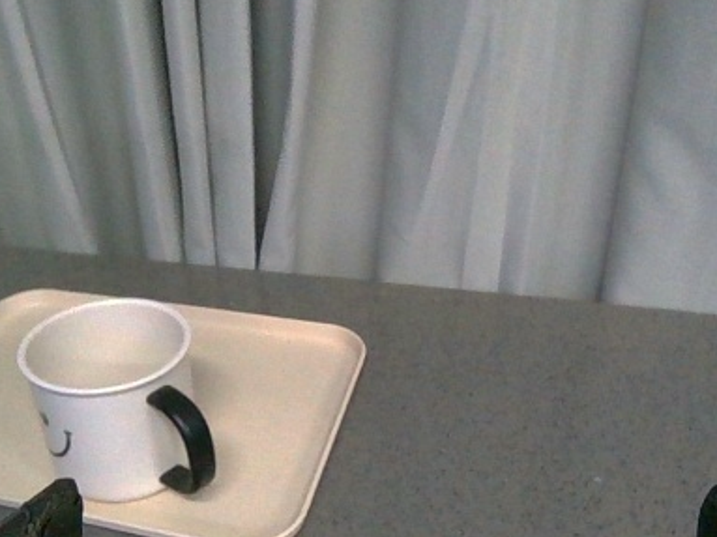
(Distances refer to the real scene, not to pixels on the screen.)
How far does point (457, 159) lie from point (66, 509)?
51.7 cm

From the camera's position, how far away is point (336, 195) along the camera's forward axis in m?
0.652

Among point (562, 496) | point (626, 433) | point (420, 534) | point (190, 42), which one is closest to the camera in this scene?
point (420, 534)

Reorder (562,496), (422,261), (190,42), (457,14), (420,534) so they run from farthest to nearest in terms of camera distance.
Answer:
(422,261) → (190,42) → (457,14) → (562,496) → (420,534)

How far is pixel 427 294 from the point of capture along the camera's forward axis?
654mm

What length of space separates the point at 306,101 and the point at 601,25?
0.221m

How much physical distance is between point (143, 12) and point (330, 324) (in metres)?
0.286

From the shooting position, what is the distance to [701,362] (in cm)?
55.8

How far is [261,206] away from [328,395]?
0.728 ft

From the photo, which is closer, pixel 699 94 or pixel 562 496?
pixel 562 496

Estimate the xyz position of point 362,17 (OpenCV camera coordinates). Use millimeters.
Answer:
(2, -184, 570)

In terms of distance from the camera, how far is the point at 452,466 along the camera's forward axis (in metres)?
0.451

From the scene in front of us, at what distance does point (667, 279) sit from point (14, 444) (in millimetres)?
500

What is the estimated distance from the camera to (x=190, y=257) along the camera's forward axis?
704mm

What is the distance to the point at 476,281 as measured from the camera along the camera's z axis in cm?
64.4

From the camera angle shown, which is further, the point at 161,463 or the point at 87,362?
the point at 87,362

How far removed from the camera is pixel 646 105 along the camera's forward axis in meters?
0.551

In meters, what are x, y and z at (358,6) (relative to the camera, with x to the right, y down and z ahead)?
(-0.001, -0.191, 0.566)

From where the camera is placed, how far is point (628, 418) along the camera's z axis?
1.625 feet

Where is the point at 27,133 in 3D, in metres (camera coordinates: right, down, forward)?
(-0.298, -0.121, 0.671)

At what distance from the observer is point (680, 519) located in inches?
16.27

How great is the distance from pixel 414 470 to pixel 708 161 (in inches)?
12.15
